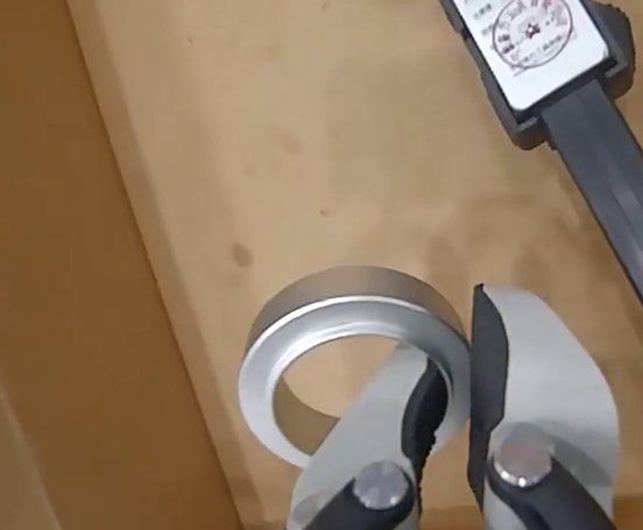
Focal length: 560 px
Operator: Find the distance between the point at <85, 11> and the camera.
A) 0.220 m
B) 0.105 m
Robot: A)
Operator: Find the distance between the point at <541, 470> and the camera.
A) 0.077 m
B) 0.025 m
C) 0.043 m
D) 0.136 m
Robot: A)
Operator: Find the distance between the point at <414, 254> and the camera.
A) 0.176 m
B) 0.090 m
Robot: A)
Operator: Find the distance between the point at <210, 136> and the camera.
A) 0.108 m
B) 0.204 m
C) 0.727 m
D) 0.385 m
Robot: B)
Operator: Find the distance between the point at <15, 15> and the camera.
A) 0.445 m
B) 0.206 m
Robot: B)
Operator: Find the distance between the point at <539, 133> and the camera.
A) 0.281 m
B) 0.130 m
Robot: B)
